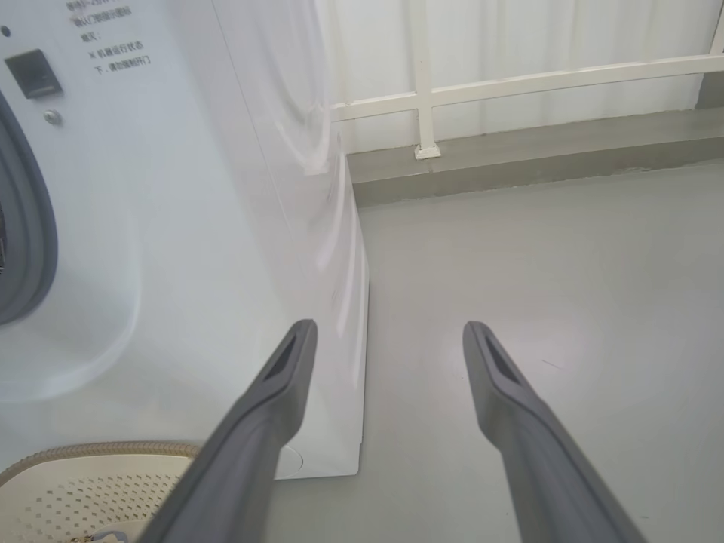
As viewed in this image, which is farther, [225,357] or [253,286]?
[225,357]

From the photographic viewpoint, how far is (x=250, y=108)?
0.812 ft

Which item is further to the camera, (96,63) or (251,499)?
(96,63)

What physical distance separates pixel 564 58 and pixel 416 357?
956 millimetres

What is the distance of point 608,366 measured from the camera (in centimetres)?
50.9

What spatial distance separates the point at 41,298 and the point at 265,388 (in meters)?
0.328

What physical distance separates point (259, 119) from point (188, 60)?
0.072 metres

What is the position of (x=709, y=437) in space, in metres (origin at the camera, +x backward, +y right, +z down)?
(-0.403, 0.421, 0.200)

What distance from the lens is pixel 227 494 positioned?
58 millimetres

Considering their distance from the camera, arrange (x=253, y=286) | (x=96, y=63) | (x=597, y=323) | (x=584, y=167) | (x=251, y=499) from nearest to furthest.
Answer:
(x=251, y=499), (x=96, y=63), (x=253, y=286), (x=597, y=323), (x=584, y=167)

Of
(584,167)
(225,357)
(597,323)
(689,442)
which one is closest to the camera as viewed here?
(225,357)

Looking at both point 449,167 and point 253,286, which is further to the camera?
point 449,167

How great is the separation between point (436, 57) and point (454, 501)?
1.072 m

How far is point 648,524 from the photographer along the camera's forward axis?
343 mm

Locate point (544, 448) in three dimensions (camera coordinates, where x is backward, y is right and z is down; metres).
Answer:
(-0.067, 0.035, 0.034)

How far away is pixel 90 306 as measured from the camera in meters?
0.304

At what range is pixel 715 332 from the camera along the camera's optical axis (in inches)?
20.44

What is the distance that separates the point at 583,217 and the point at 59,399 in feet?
3.157

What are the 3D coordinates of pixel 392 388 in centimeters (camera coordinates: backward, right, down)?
(-55.3, 4.5, 17.8)

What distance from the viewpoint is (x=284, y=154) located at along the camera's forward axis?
1.012 feet

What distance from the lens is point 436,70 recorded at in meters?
1.065

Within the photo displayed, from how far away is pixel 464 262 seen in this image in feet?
2.555

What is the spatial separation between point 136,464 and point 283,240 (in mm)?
322
